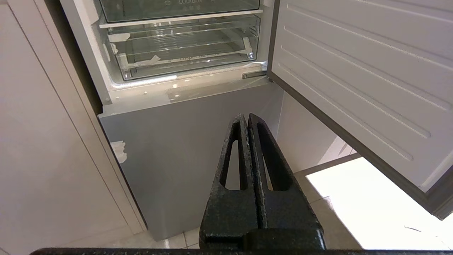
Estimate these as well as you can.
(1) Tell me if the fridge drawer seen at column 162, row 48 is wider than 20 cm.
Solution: No.
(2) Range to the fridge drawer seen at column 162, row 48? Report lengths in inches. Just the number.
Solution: 26.0
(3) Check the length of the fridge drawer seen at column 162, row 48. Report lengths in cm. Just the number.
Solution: 43.8
